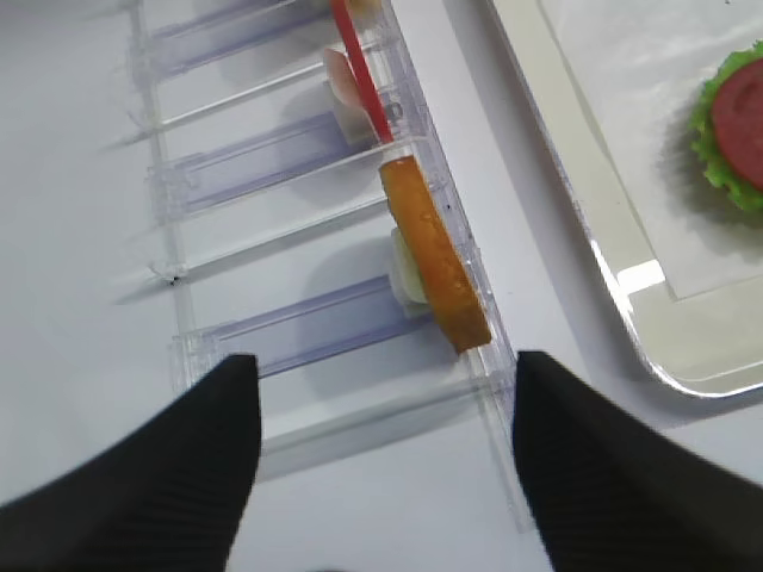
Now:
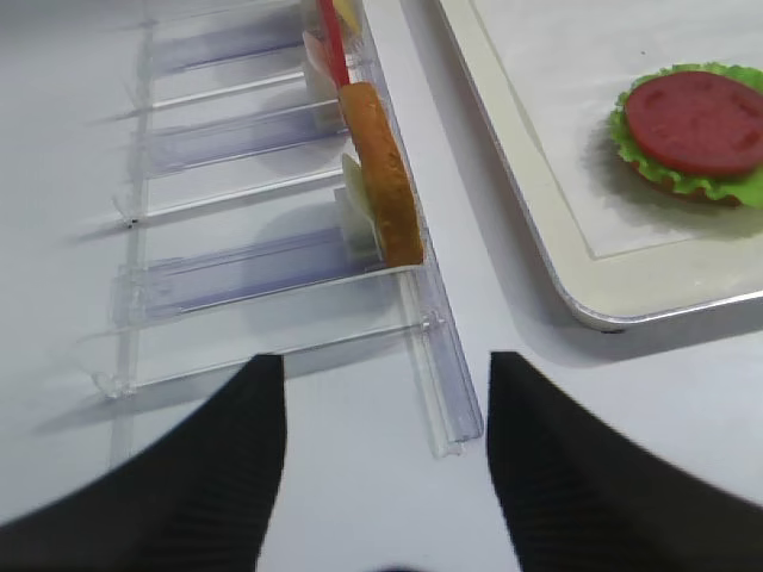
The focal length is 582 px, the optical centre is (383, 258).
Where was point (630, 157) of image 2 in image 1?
[718, 181]
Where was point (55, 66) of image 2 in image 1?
[45, 75]
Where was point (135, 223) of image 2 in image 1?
[177, 280]
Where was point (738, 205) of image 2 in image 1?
out of view
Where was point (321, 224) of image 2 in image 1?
[370, 268]
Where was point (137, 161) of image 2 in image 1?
[162, 199]
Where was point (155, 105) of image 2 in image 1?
[164, 123]
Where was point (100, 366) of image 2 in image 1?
hidden
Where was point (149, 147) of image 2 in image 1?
[171, 179]
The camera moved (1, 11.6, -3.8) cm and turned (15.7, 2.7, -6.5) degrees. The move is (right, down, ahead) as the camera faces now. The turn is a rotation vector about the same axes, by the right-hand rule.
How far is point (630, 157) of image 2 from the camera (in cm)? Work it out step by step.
In image 1: (718, 181)
Lens distortion: small
Without the rotation = (718, 181) rotated by (-15.7, -2.7, 6.5) degrees = (683, 378)
Shift in y = 378 − 157 = 221 px
Pixels from centre = 378 − 258 = 120 px
Depth = (focal length × move down − pixels from centre × move ahead) / shift = (582 × 11.6 − 120 × (-3.8)) / 221 = (6751.2 − (-456)) / 221 = 7207.2 / 221 = 32.6 cm
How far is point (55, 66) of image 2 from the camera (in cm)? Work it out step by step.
In image 1: (45, 75)
Lens distortion: small
Without the rotation = (45, 75) rotated by (-15.7, -2.7, 6.5) degrees = (41, 200)
Shift in y = 200 − 66 = 134 px
Pixels from centre = 200 − 258 = -58 px
Depth = (focal length × move down − pixels from centre × move ahead) / shift = (582 × 11.6 − (-58) × (-3.8)) / 134 = (6751.2 − 220.4) / 134 = 6530.8 / 134 = 48.7 cm
